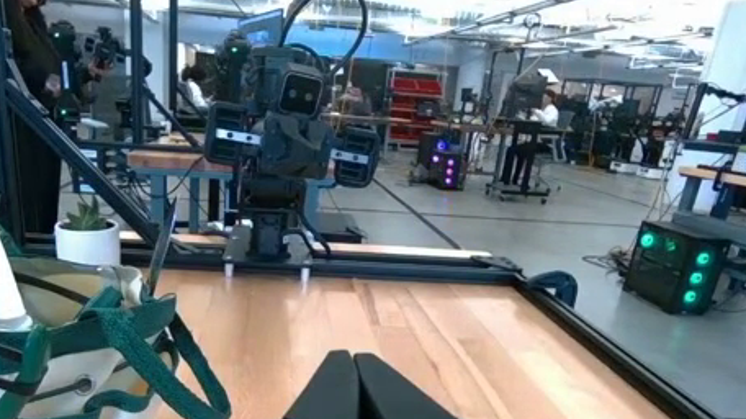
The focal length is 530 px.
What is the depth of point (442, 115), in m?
4.901
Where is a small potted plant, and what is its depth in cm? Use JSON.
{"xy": [85, 233], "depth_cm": 62.6}
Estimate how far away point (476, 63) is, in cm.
481.6
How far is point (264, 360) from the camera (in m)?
0.511
